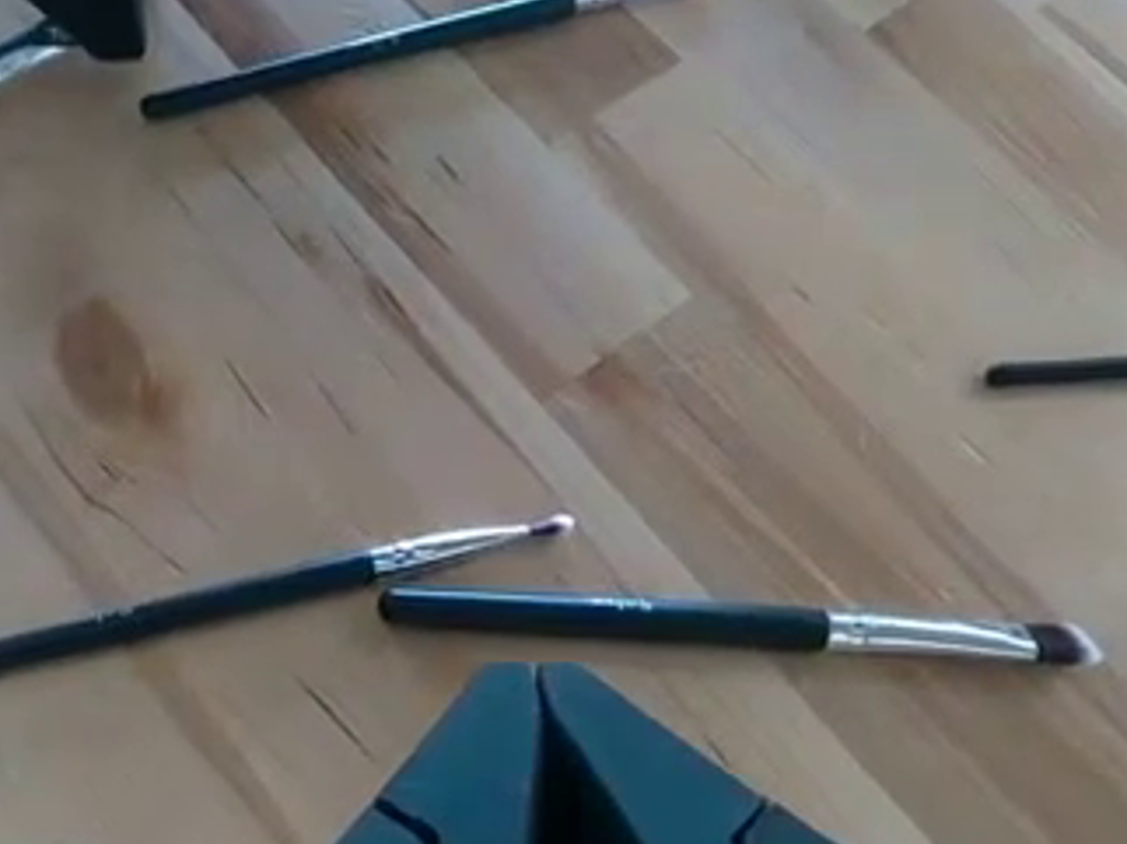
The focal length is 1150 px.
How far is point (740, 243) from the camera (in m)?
0.251
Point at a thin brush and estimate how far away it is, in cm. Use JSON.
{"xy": [330, 576], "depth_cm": 21.2}
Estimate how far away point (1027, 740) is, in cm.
21.1
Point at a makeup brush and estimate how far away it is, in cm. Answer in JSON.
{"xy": [782, 628], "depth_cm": 21.3}
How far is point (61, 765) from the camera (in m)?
0.197
